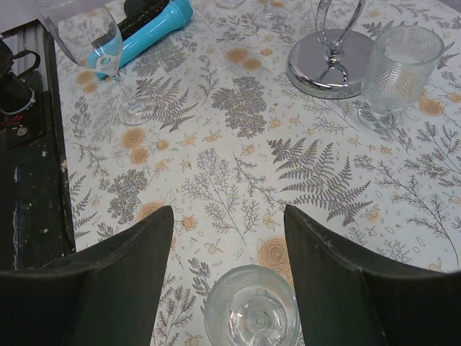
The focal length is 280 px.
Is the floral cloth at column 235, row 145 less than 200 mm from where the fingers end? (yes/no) no
